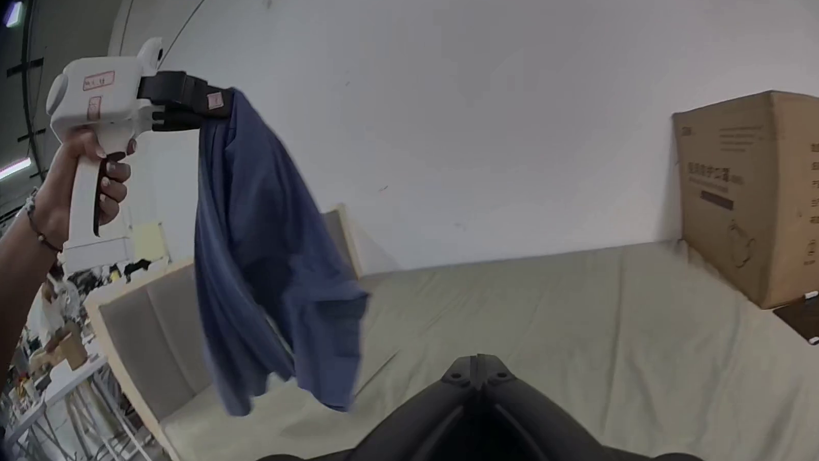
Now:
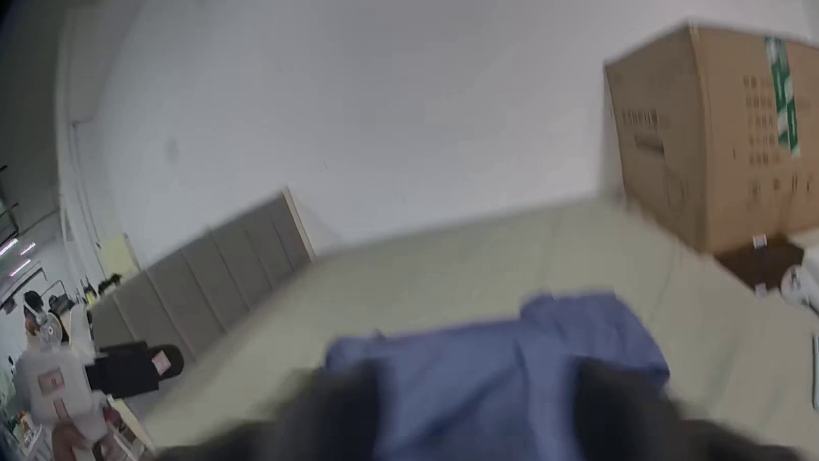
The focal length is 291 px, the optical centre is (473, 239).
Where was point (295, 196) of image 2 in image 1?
[350, 214]
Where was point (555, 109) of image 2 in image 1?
[624, 155]
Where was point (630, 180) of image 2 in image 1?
[689, 230]
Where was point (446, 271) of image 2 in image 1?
[516, 310]
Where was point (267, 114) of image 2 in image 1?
[328, 125]
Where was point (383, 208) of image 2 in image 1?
[441, 236]
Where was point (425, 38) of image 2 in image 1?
[502, 70]
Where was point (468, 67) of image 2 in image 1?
[543, 105]
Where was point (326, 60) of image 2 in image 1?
[397, 80]
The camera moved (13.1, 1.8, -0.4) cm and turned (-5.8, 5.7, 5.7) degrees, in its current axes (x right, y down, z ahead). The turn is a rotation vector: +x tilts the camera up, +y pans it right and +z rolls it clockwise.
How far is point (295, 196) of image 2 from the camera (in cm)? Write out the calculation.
Match in image 1: (350, 214)
Lens distortion: too large to triangulate
Depth by eye ~ 129.5 cm
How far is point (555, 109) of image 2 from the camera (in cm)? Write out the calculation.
Match in image 1: (624, 155)
Lens distortion: too large to triangulate
Depth by eye ~ 101.4 cm
